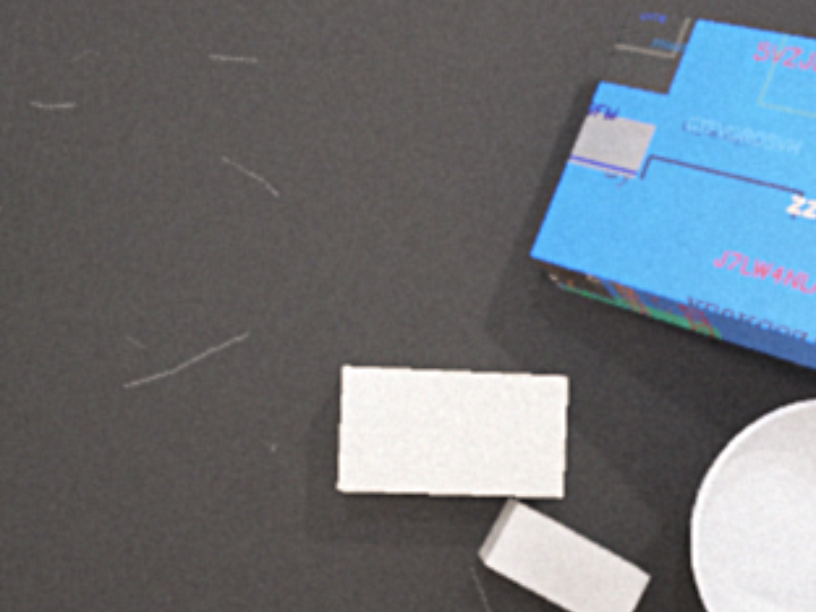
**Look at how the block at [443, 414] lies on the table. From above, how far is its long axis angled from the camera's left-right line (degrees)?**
3

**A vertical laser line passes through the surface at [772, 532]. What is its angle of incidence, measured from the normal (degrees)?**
0

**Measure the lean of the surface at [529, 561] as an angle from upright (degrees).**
90

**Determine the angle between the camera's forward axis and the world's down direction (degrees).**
5

